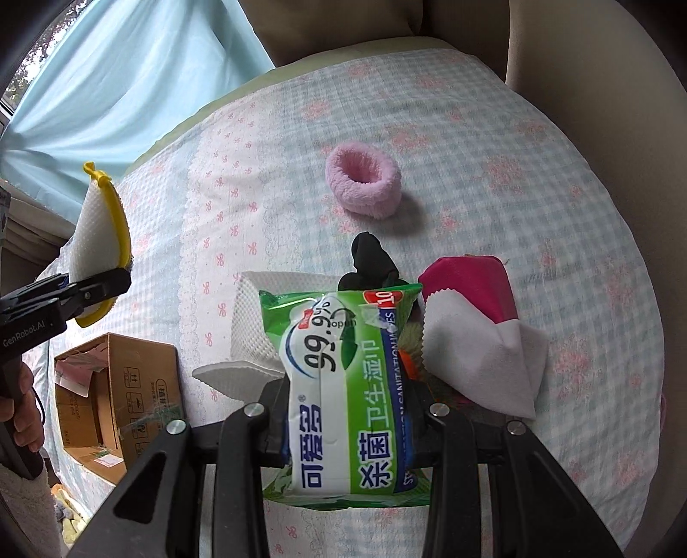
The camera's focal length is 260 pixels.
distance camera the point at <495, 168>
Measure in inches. 8.5
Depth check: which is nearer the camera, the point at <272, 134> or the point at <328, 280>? point at <328, 280>
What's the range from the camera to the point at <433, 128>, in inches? 9.8
